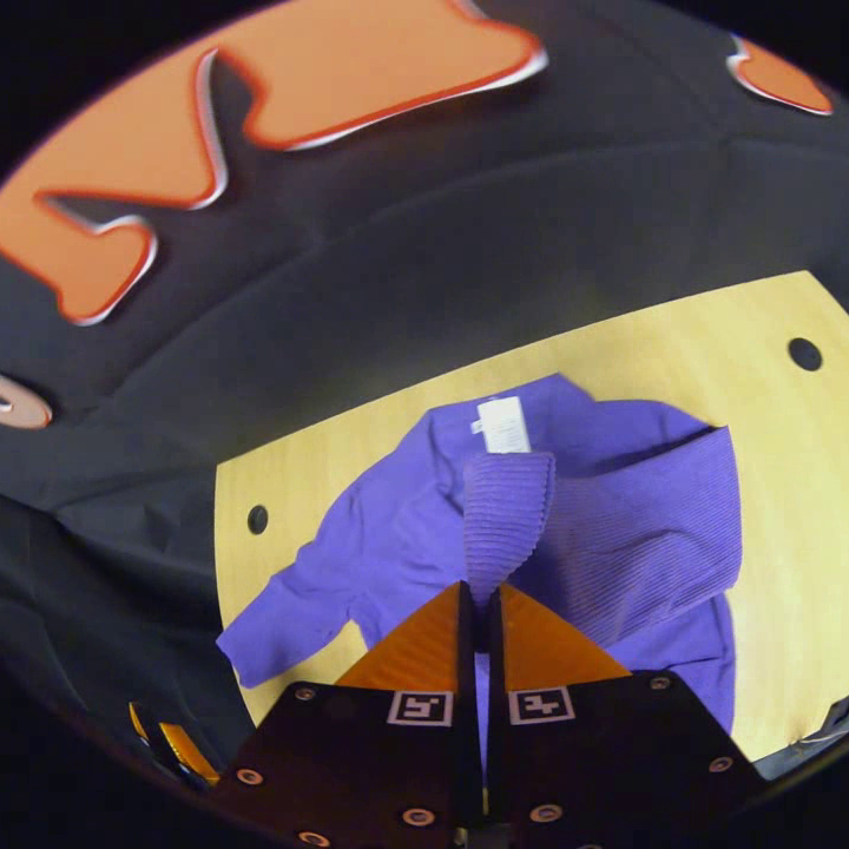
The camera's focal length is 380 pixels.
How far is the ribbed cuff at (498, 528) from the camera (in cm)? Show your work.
True span ≈ 3.0 cm
Edge pixels: (464, 528), (544, 528)
Span in pixels = 544 − 464 = 80 px
Depth = focal length × true span ÷ span in pixels = 380 × 3.0 ÷ 80 = 14.2 cm
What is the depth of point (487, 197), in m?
0.217
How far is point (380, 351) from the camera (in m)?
0.402
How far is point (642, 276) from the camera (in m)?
0.364
